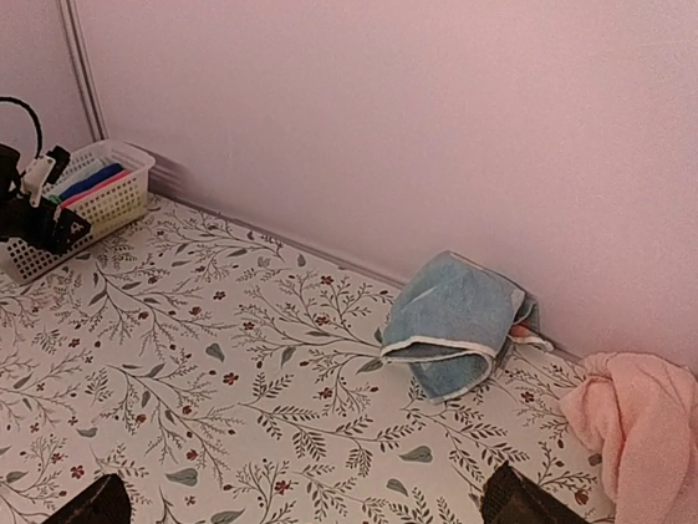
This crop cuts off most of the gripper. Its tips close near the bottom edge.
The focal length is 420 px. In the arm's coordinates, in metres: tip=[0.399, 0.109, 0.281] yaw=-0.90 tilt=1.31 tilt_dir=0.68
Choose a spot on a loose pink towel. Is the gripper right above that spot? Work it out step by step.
Loose pink towel: pixel (642, 442)
Spot straight below the gripper: below the image
Gap right in the image ≈ 0.302 m
Gap up in the image ≈ 0.083 m
Image right, in the arm's axes = (cos(yaw), sin(yaw)) = (cos(-0.90), sin(-0.90)) = (0.622, -0.783)
Image up, in the arm's axes = (-sin(yaw), cos(yaw)) = (0.783, 0.622)
Move = gap right · image right + gap up · image up = 0.302 · (0.622, -0.783) + 0.083 · (0.783, 0.622) = (0.253, -0.185) m
Target = tip + move = (0.399, 0.109) + (0.253, -0.185) = (0.652, -0.076) m
Length of the move = √(0.253² + (-0.185)²) = 0.313 m
Lined up (within 0.02 m)? 0.313 ≥ 0.02, so no
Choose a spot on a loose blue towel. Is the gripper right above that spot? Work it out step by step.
Loose blue towel: pixel (449, 321)
Spot straight below the gripper: below the image
Gap right in the image ≈ 0.139 m
Gap up in the image ≈ 0.254 m
Image right, in the arm's axes = (cos(yaw), sin(yaw)) = (cos(-0.90), sin(-0.90)) = (0.622, -0.783)
Image up, in the arm's axes = (-sin(yaw), cos(yaw)) = (0.783, 0.622)
Move = gap right · image right + gap up · image up = 0.139 · (0.622, -0.783) + 0.254 · (0.783, 0.622) = (0.285, 0.049) m
Target = tip + move = (0.399, 0.109) + (0.285, 0.049) = (0.684, 0.158) m
Length of the move = √(0.285² + 0.049²) = 0.289 m
Lined up (within 0.02 m)? 0.289 ≥ 0.02, so no
